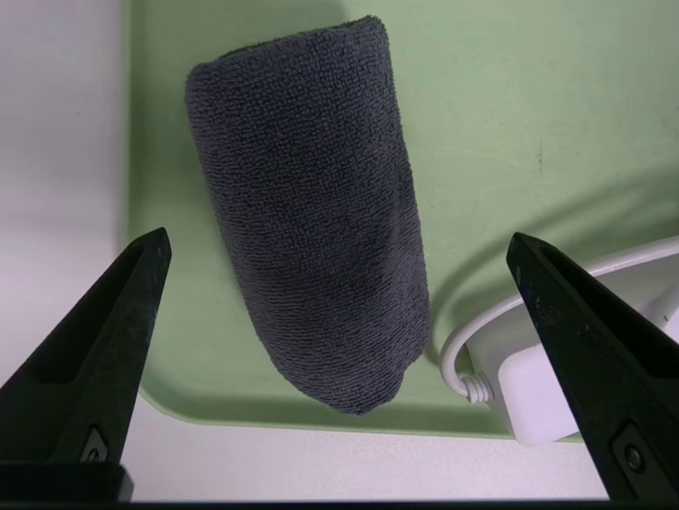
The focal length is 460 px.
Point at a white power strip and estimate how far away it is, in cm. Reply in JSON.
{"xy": [508, 356], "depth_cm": 17.4}
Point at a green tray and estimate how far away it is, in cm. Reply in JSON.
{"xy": [577, 101], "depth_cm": 17.6}
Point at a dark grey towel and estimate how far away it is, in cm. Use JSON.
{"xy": [291, 101], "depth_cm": 11.9}
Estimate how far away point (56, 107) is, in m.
0.16
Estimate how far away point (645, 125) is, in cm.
18.1
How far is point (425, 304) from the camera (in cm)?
16.6
